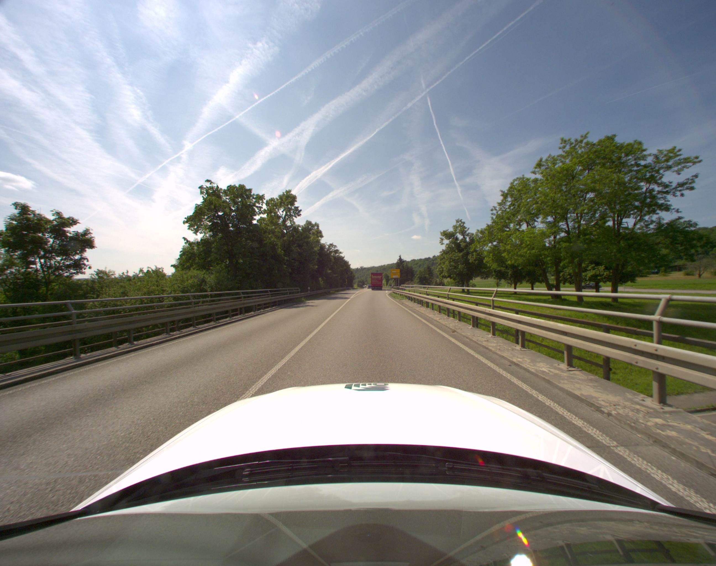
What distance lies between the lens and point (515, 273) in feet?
158

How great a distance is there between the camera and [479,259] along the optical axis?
143 feet

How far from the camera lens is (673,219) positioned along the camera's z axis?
22927 millimetres

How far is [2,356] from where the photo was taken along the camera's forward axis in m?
4.84

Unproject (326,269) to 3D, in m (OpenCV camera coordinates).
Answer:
(-7.44, -2.45, 54.80)

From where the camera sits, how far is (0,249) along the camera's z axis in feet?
44.6

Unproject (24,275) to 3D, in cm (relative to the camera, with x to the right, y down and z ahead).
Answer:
(-1937, -35, 1531)

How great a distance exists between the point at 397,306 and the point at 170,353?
43.6 feet

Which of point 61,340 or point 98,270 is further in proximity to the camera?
point 98,270

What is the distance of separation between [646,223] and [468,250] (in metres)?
18.8

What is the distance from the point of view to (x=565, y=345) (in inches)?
174

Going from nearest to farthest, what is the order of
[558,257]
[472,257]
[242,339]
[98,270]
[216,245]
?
[242,339] < [98,270] < [216,245] < [558,257] < [472,257]

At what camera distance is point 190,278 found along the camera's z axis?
1744 cm

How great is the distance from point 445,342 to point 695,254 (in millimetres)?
29993

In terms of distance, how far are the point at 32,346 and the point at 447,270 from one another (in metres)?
43.2

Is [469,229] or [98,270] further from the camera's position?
[469,229]

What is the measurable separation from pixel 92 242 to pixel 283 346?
684 inches

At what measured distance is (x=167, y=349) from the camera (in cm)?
683

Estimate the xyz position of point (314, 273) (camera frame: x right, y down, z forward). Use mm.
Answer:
(-7565, -1250, 41696)

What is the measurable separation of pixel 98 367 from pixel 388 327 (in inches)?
288

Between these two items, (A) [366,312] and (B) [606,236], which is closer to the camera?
(A) [366,312]

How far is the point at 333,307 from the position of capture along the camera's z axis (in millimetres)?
17596

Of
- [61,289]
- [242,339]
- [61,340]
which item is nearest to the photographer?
[61,340]
